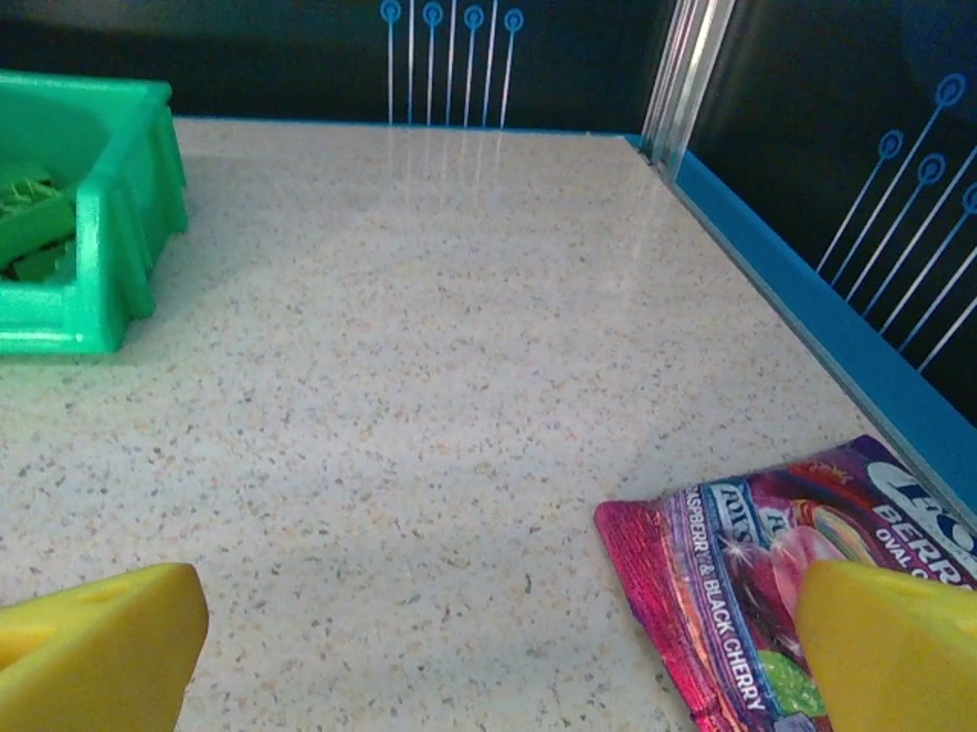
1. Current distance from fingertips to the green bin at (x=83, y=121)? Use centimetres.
About 39.0 cm straight-line.
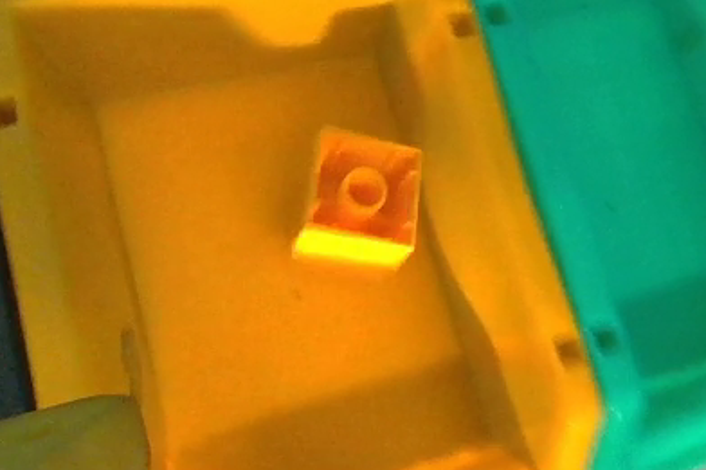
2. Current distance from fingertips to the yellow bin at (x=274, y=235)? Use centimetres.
About 15.5 cm straight-line.
